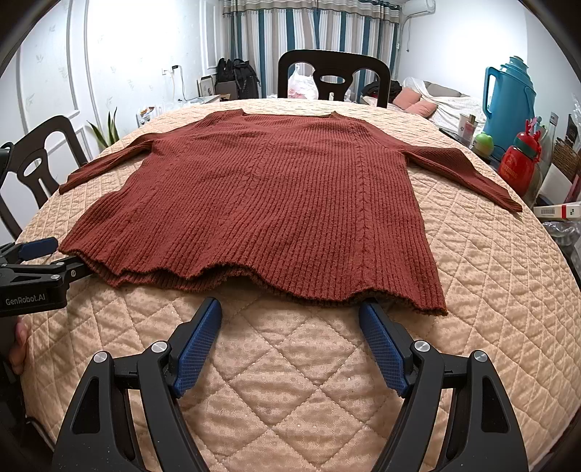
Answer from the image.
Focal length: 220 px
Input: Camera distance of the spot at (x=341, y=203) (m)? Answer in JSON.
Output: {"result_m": 0.172}
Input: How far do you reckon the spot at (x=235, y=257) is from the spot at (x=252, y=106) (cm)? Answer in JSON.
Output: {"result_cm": 49.4}
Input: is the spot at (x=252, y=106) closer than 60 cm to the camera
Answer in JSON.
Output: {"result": true}
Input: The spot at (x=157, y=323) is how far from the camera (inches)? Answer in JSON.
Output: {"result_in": 4.3}
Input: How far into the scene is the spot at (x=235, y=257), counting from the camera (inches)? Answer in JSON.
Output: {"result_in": 5.0}
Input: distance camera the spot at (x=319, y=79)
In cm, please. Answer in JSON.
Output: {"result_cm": 62.2}
